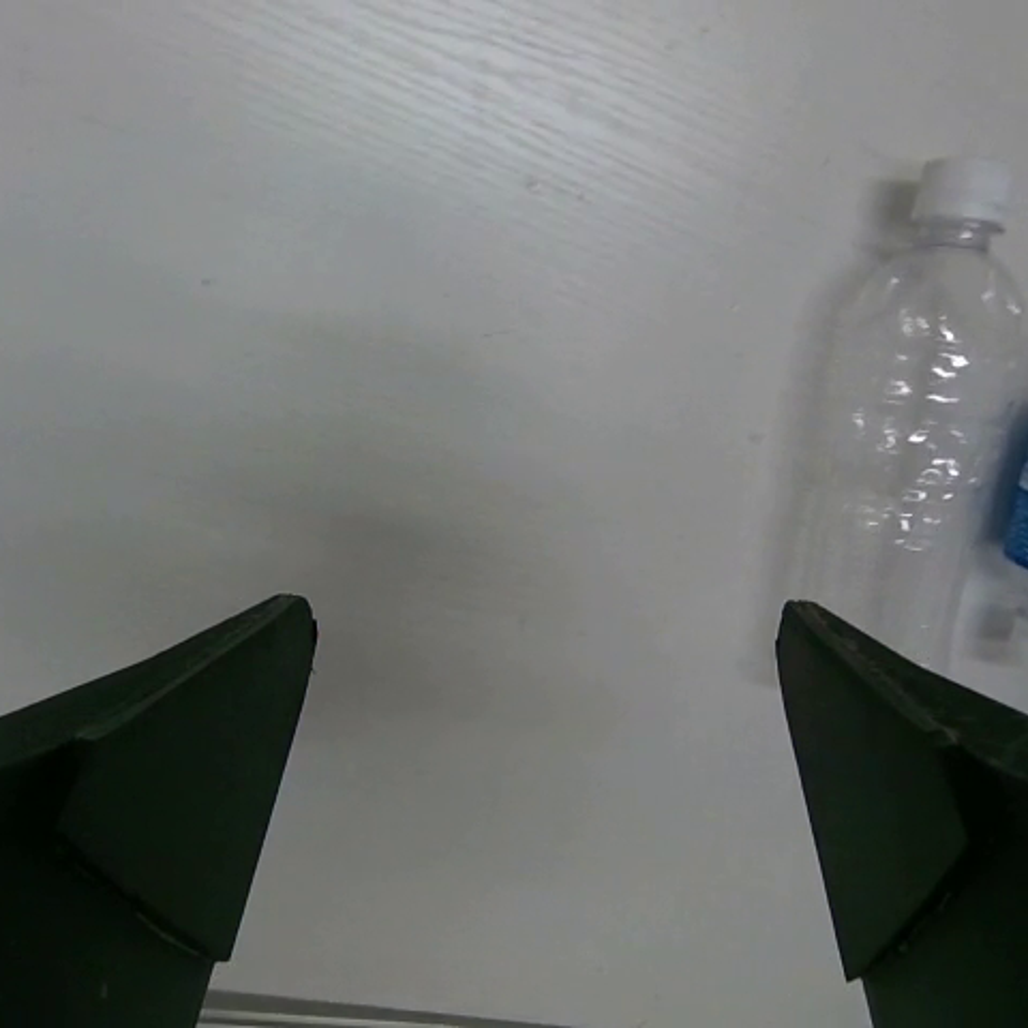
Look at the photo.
Measure the width of the white cap at (x=960, y=187) from the image.
Answer: 0.020 m
Of the bottle at (x=917, y=386) and the white cap at (x=960, y=187), which lies nearer to the camera?
Answer: the white cap
Tell me the actual length of the white cap at (x=960, y=187).
Answer: 0.031 m
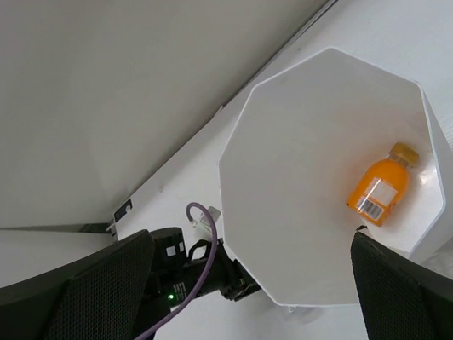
Measure the width of the orange bottle from the image.
Answer: 0.062 m
Tell me the actual length of the orange bottle.
Answer: 0.113 m
